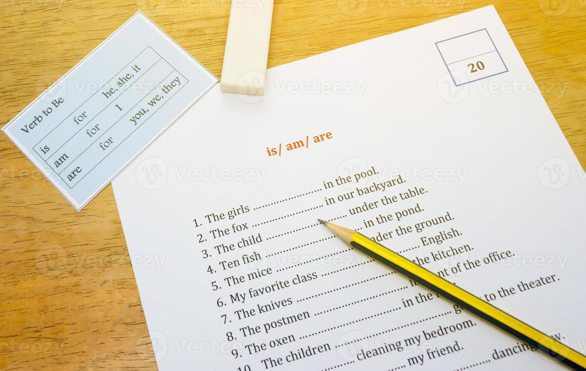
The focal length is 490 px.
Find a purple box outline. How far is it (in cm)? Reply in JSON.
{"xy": [477, 79], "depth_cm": 25.1}
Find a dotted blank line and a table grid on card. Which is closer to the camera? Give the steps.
Dotted blank line: pixel (394, 328), depth ≈ 22.4 cm
Table grid on card: pixel (107, 117), depth ≈ 24.7 cm
Compare the depths: 22.4 < 24.7
Answer: dotted blank line
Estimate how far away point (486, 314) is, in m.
0.220
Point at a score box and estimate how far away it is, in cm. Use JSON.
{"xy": [471, 56], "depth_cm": 25.3}
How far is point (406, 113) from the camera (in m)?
0.248
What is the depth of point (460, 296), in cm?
22.3
